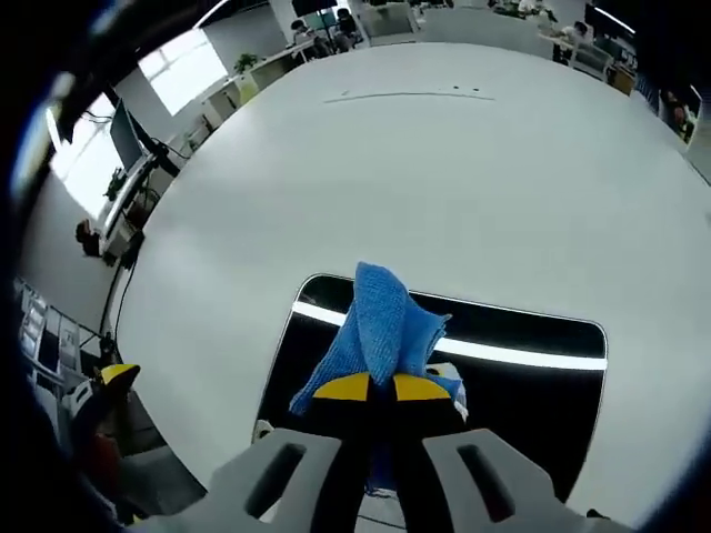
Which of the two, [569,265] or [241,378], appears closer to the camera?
[569,265]

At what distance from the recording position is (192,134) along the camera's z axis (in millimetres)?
2817

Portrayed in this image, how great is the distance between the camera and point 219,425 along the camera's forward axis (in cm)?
13.9

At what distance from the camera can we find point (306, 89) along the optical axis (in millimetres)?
450

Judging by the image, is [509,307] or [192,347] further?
[192,347]

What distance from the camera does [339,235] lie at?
19.2 centimetres

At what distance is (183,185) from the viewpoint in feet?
1.285

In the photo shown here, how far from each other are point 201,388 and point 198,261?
155 mm

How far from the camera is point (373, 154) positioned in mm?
233

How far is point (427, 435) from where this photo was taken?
0.202ft

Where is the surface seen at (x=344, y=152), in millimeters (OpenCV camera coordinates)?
(-29, -139, 249)

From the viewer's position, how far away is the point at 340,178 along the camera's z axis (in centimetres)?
22.7

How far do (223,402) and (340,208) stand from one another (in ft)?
0.672

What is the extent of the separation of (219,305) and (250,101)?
818 mm

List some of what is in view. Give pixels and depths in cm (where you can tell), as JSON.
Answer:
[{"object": "blue cleaning cloth", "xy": [381, 319], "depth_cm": 11.3}, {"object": "dark rectangular mirror", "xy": [533, 366]}]

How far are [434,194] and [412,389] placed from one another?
0.511 feet

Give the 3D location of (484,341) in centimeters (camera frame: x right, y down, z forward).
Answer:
(6.9, 4.2, 12.4)

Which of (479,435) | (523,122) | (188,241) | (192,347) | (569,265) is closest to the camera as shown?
(479,435)
